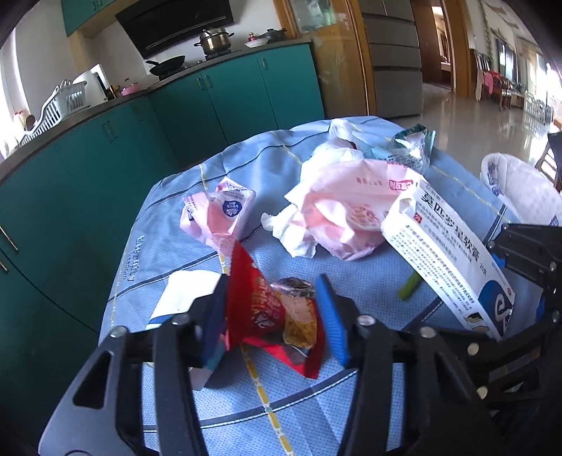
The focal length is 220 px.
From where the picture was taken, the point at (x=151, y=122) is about 1186 mm away.
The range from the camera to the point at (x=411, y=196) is 103 mm.
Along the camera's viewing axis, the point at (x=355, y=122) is 393 mm out.
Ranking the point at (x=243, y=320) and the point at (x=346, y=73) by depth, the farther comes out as the point at (x=346, y=73).
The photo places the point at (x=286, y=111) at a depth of 1539 mm.
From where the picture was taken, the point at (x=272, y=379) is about 122 mm away.
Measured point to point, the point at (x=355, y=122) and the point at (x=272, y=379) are 456 mm apart.
